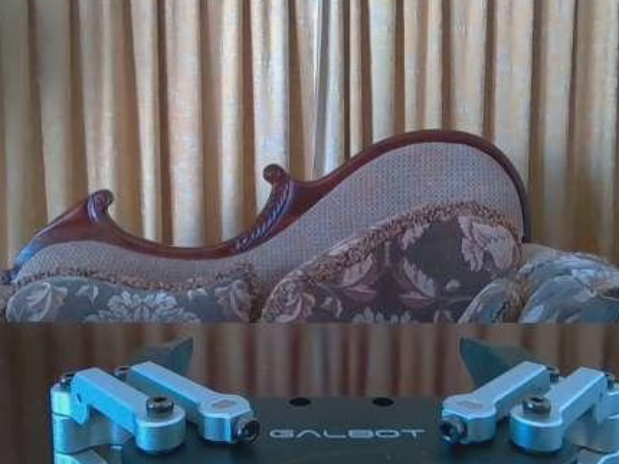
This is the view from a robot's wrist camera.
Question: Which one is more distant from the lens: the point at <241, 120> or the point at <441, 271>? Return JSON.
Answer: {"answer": "point at <241, 120>"}

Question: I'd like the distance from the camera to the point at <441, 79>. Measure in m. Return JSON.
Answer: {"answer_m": 2.30}

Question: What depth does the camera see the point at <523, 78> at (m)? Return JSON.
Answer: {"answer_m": 2.29}

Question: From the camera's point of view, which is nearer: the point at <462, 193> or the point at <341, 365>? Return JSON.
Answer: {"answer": "point at <341, 365>"}

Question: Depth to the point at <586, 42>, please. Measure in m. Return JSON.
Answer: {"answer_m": 2.30}

